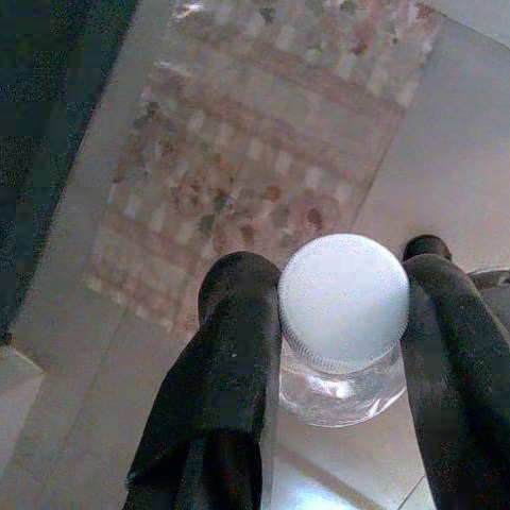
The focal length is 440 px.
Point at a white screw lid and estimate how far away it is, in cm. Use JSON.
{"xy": [343, 286], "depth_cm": 8.9}
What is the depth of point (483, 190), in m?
0.630
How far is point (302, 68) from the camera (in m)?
0.648
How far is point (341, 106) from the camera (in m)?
0.646
